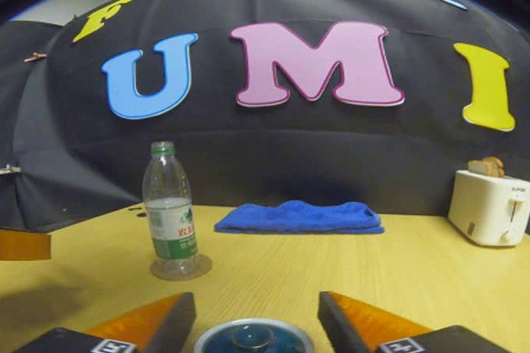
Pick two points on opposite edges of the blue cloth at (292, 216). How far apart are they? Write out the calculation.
Actual span ~ 35.7 cm
Endpoints: (225, 216), (378, 216)
Apparent span = 378 - 225 = 153 px
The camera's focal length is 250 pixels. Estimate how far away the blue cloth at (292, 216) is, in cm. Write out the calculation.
Distance from the camera = focal length * actual span / apparent span = 250 * 35.7 / 153 = 58.3 cm
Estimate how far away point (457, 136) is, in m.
0.433
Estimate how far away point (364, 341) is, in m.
0.083
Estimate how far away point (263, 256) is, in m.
0.425
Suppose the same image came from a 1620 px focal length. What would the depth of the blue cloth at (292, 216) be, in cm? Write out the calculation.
Distance from the camera = focal length * actual span / apparent span = 1620 * 35.7 / 153 = 378.0 cm
